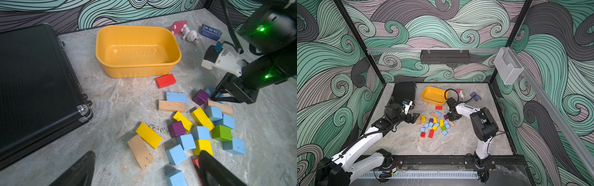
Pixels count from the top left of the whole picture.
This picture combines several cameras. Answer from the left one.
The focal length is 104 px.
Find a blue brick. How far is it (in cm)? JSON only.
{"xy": [176, 96], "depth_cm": 30.5}
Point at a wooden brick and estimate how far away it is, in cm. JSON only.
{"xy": [140, 151], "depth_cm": 21.6}
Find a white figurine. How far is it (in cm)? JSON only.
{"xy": [191, 36], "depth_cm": 43.2}
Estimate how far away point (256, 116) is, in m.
0.331
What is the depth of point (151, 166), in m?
0.233
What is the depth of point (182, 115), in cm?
28.4
